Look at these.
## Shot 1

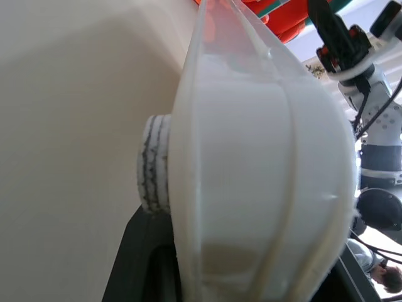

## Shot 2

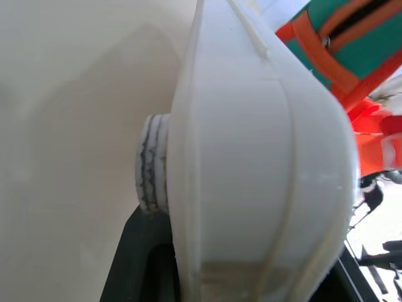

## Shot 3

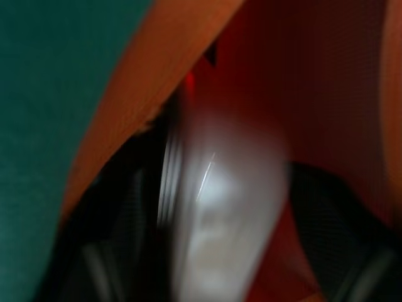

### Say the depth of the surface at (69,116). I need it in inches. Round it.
2 in

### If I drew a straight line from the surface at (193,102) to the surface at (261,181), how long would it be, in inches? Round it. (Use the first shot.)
1 in

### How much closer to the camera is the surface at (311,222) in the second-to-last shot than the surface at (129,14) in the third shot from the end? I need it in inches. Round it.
5 in

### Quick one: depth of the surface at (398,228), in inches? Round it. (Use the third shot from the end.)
14 in

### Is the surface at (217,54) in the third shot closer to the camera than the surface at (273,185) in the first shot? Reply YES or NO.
NO

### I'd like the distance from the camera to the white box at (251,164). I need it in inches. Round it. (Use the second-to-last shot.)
2 in

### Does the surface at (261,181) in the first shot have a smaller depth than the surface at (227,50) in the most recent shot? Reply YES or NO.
YES

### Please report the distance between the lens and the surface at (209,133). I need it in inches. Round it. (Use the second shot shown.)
2 in

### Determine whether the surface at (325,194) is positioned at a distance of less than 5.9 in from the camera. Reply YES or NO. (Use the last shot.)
YES

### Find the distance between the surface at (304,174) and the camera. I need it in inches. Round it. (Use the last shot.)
3 in

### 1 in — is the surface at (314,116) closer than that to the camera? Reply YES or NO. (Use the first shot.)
NO

